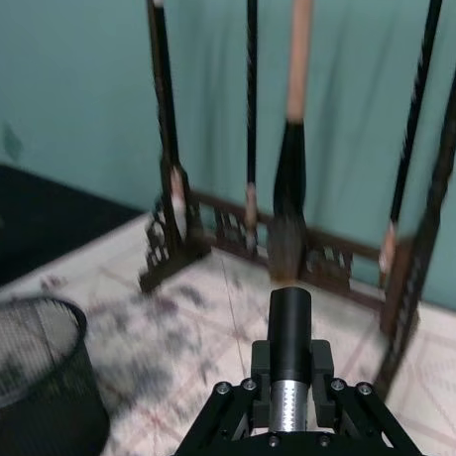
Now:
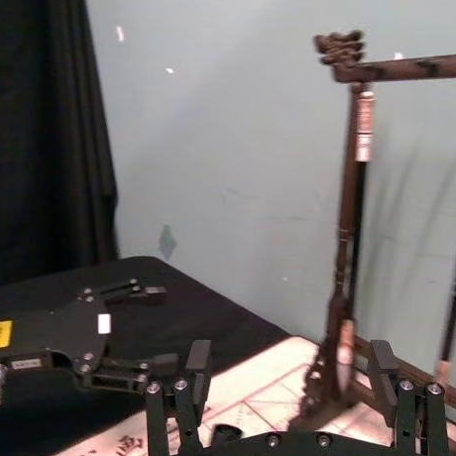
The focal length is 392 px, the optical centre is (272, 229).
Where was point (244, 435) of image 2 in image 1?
[101, 294]
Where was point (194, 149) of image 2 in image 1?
[16, 27]
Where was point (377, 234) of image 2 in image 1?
[210, 99]
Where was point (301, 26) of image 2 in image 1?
out of view
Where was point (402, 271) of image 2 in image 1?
[236, 132]
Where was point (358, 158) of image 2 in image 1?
[154, 1]
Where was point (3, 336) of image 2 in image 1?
out of view
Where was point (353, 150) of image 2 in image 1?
out of view
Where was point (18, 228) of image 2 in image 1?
out of view
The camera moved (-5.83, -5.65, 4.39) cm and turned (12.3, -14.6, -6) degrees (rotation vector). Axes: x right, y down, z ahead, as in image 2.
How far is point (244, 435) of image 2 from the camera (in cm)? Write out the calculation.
In image 1: (101, 294)
Lens distortion: small
Without the rotation = (101, 294) rotated by (-12.3, 14.6, 6) degrees = (195, 363)
Parallax in y = 363 − 435 = -72 px
Pixels from centre = 363 − 229 = 134 px
Depth = (focal length × move down − pixels from centre × move ahead) / parallax = (392 × (-5.65) − 134 × 4.39) / (-72) = (-2214.8 − 588.26) / (-72) = -2803.06 / (-72) = 38.9 cm
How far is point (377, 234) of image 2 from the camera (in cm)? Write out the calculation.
In image 1: (210, 99)
Lens distortion: small
Without the rotation = (210, 99) rotated by (-12.3, 14.6, 6) degrees = (320, 188)
Parallax in x = 320 − 377 = -57 px
Pixels from centre = 320 − 272 = 48 px
Depth = (focal length × move right − pixels from centre × move ahead) / parallax = (392 × (-5.83) − 48 × 4.39) / (-57) = (-2285.36 − 210.72) / (-57) = -2496.08 / (-57) = 43.8 cm
